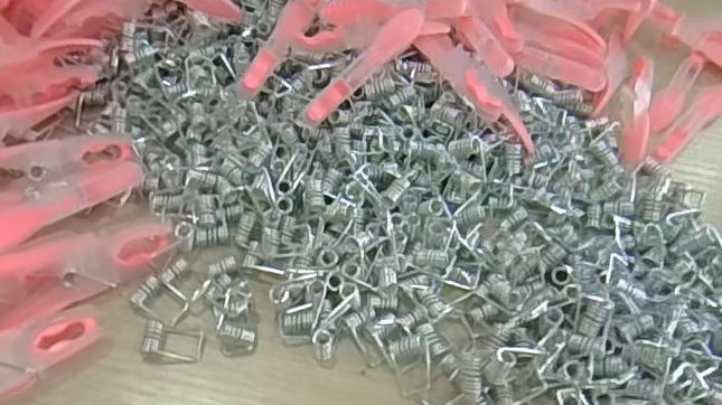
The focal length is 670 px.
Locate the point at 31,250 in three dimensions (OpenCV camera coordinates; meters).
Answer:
(-0.130, 0.019, 0.263)

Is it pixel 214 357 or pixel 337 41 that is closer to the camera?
pixel 214 357

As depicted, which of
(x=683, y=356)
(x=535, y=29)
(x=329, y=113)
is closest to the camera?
(x=683, y=356)

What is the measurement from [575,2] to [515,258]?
167 millimetres

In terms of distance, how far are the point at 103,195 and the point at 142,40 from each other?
0.099 meters

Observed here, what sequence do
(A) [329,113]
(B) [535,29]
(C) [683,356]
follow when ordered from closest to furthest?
(C) [683,356] → (A) [329,113] → (B) [535,29]

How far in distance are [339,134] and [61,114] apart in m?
0.138

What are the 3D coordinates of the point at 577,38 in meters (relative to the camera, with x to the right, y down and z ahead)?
(0.116, -0.088, 0.361)

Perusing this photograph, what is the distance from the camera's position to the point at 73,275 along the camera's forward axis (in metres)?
0.263

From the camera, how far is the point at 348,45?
327mm

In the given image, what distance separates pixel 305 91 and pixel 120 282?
12.1 cm

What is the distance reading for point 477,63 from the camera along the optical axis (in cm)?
32.6

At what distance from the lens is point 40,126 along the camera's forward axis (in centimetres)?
31.8

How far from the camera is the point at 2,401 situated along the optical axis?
0.788ft

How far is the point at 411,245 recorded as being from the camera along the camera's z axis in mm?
289

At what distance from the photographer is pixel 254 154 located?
302 mm

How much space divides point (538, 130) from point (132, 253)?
0.200 m

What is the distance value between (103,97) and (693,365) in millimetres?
289

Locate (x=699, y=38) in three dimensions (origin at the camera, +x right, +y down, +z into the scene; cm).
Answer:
(19.0, -9.2, 37.9)

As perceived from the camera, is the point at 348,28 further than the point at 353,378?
Yes

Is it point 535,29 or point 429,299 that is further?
point 535,29

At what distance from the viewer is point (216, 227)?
289 millimetres

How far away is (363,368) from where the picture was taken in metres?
0.262
